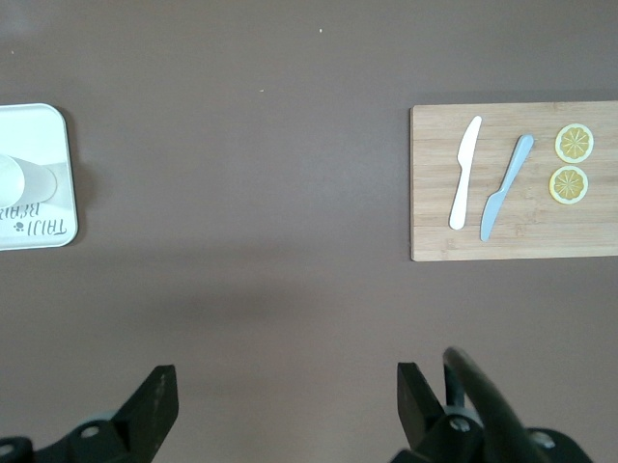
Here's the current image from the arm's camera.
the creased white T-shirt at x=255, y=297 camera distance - Creased white T-shirt not found.
